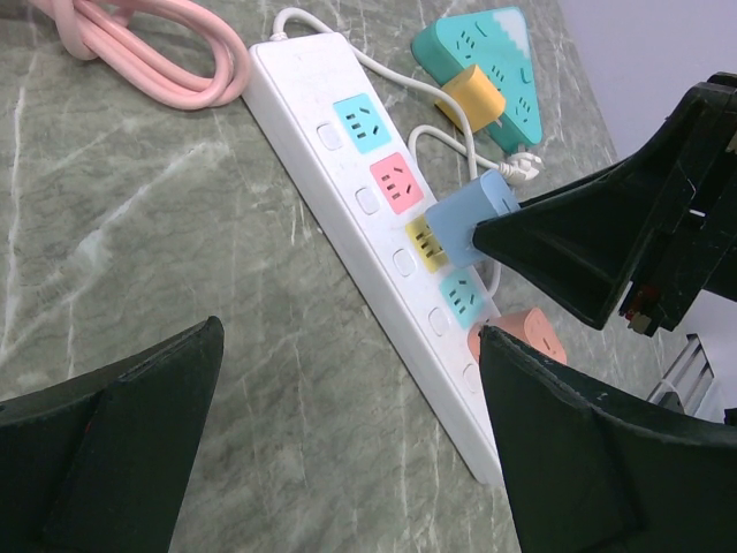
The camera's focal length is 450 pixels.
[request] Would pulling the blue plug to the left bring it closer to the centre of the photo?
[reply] yes
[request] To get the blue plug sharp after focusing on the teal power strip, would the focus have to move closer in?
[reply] yes
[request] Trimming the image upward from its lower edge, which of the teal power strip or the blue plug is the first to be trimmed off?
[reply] the blue plug
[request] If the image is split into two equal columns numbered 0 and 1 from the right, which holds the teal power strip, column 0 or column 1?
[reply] column 0
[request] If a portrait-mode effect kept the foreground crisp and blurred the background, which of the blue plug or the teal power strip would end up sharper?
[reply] the blue plug
